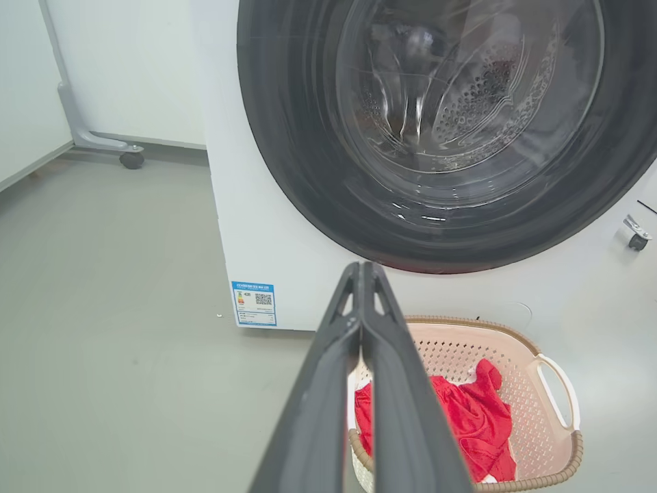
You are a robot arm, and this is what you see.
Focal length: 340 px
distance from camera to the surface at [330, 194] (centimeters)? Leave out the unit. 44.5
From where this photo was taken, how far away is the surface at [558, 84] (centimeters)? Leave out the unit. 38.6
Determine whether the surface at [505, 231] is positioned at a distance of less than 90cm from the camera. Yes.
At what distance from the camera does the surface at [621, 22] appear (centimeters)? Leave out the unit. 31.5
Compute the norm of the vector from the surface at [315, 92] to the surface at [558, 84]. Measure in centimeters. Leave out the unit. 29.7
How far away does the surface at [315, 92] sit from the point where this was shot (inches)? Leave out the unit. 15.2
